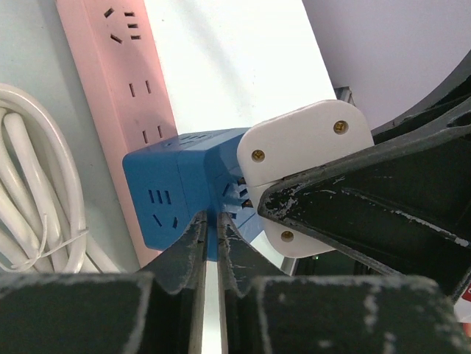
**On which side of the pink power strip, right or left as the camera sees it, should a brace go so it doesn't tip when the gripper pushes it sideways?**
left

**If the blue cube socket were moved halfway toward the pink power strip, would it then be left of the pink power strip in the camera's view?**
no

